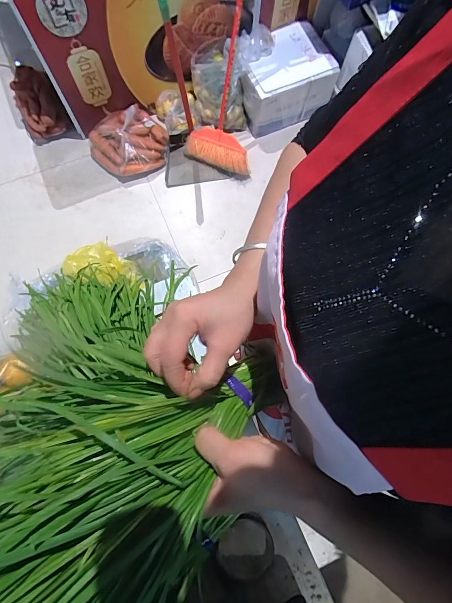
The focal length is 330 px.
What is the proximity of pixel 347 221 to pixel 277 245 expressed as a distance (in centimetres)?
5.4

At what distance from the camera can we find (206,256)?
4.914 feet

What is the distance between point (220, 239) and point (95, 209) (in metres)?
0.604

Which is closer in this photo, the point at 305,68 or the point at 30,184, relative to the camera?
the point at 305,68

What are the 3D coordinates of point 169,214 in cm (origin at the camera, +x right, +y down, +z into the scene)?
(-26.7, -41.5, 155.9)

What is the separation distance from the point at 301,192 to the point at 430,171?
0.284ft

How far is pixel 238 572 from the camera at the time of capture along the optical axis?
48.5 centimetres

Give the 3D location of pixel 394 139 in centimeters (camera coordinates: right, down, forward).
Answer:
(9.7, -9.4, 19.0)

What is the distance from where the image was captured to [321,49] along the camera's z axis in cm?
143.0

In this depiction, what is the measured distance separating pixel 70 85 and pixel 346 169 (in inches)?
64.26

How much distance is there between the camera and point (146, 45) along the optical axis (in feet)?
4.564

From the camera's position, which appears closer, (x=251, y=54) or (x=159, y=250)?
(x=159, y=250)

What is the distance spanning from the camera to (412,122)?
0.596 feet

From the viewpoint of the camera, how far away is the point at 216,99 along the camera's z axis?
1546 mm

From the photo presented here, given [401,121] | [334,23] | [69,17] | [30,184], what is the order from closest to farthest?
[401,121] → [69,17] → [334,23] → [30,184]

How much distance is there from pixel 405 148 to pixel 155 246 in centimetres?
106.9

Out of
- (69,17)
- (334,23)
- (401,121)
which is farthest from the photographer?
(334,23)

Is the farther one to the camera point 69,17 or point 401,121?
point 69,17

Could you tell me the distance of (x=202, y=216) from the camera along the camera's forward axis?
5.136ft

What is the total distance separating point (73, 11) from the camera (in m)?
1.145

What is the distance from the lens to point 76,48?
4.148 feet

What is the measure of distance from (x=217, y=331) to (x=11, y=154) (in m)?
1.795

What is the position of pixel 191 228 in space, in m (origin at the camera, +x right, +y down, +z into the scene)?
(-0.163, -0.343, 1.545)
